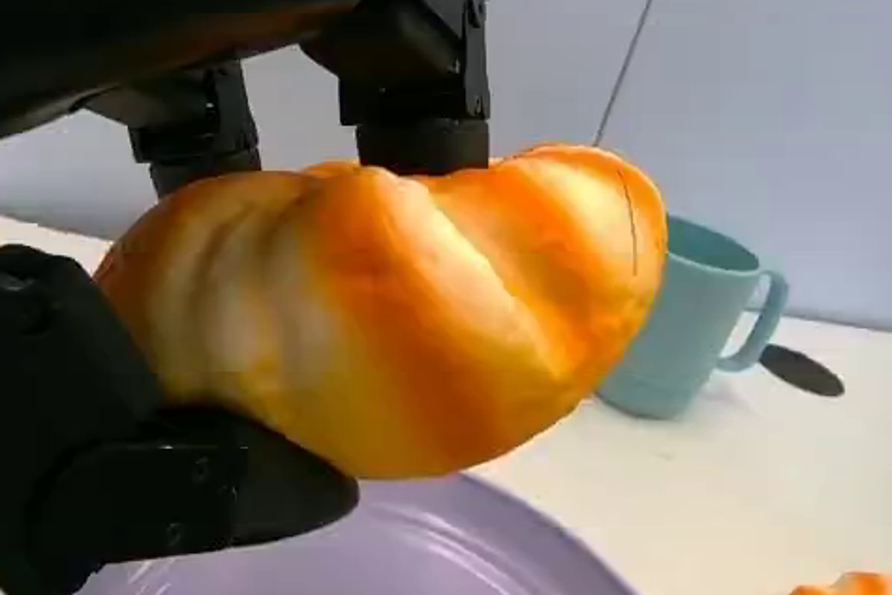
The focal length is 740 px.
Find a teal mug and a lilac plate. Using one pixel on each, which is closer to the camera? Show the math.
Teal mug: at (712, 273), depth ≈ 36.0 cm
Lilac plate: at (446, 560), depth ≈ 26.7 cm
Depths: 26.7 < 36.0
Answer: lilac plate
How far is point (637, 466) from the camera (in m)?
0.357
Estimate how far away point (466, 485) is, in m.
0.283
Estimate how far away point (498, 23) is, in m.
0.444
